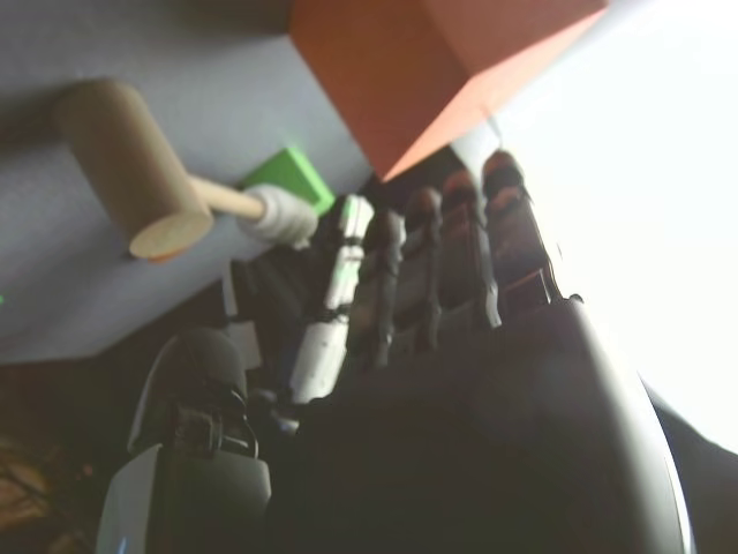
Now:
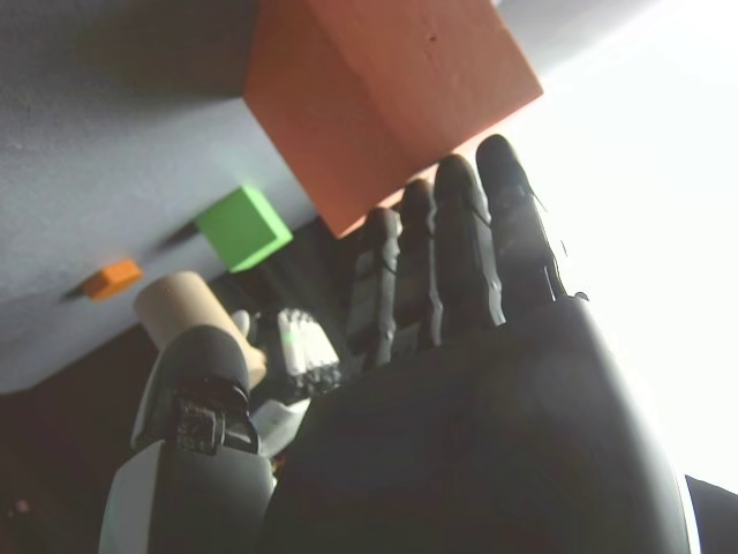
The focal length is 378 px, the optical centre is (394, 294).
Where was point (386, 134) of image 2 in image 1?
[442, 39]
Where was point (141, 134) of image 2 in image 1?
[193, 72]
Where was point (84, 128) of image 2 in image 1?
[141, 59]
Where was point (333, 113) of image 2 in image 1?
[384, 29]
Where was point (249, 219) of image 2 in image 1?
[294, 180]
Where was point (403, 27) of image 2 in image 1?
out of view
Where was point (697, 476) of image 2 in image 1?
out of view
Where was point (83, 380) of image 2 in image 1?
[142, 348]
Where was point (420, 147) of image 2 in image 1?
[478, 51]
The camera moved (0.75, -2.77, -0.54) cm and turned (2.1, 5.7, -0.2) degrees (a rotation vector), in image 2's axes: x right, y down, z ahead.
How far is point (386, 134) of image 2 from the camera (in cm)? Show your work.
Same point in image 1: (442, 39)
Lens distortion: small
Corrected for the turn = (442, 39) rotated by (-2.1, -5.7, 0.2) degrees = (404, 61)
Shift in y = 61 - 134 = -73 px
Pixels from centre = 61 - 294 = -233 px
Depth = (focal length * move down - pixels from centre * move ahead) / shift = (378 * (-2.77) - (-233) * (-0.54)) / (-73) = (-1047.06 - 125.82) / (-73) = -1172.88 / (-73) = 16.1 cm
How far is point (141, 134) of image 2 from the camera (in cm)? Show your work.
Same point in image 1: (193, 72)
Lens distortion: small
Corrected for the turn = (193, 72) rotated by (-2.1, -5.7, 0.2) degrees = (148, 77)
Shift in y = 77 - 134 = -57 px
Pixels from centre = 77 - 294 = -217 px
Depth = (focal length * move down - pixels from centre * move ahead) / shift = (378 * (-2.77) - (-217) * (-0.54)) / (-57) = (-1047.06 - 117.18) / (-57) = -1164.24 / (-57) = 20.4 cm
